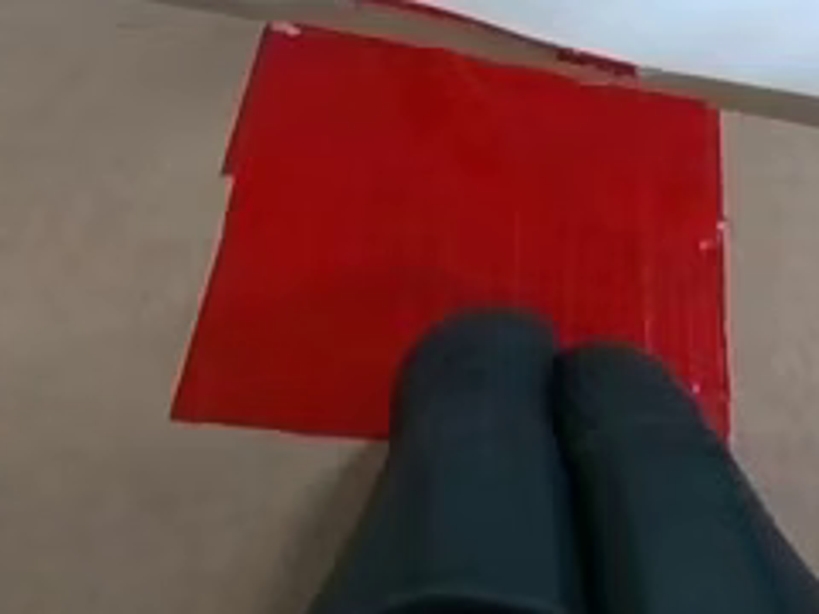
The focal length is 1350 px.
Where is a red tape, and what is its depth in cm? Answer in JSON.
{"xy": [476, 220], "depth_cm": 12.3}
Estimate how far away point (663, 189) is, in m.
0.130
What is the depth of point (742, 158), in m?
0.135
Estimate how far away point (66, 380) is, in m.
0.107
